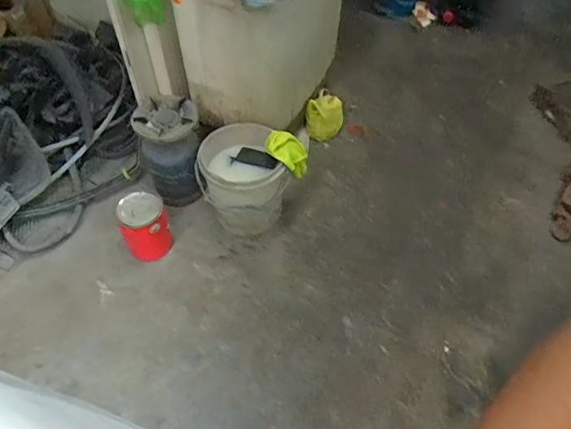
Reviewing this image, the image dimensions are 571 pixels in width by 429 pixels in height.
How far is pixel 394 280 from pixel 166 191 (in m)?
0.860

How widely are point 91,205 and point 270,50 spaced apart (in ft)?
2.745

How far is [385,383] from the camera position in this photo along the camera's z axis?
136.9 cm

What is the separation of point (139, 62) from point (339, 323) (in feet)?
3.642

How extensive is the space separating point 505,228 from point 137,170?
4.589ft

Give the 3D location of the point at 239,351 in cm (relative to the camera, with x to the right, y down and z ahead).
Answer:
(-14.1, 41.7, 142.5)

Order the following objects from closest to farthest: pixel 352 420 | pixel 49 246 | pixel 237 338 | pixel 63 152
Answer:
pixel 352 420 < pixel 237 338 < pixel 49 246 < pixel 63 152

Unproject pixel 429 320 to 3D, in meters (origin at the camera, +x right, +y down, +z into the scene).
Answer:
(0.458, 0.338, 1.491)

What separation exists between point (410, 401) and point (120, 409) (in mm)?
810

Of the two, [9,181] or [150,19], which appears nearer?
[150,19]

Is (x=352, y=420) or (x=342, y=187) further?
(x=342, y=187)

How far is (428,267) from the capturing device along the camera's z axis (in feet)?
5.263

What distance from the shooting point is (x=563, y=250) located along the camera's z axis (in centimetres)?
153.6

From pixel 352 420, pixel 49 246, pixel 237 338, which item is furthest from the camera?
pixel 49 246

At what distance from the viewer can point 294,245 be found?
1662 mm

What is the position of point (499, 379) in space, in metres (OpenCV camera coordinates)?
(0.596, 0.459, 1.306)

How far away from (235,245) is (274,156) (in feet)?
1.163

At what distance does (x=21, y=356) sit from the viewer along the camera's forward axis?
1468mm

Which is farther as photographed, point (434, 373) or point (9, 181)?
point (9, 181)

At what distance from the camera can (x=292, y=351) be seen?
1.442 m

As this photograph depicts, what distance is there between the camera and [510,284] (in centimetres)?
152.6

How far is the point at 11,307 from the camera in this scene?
5.019ft

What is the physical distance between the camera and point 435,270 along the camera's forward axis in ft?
5.239
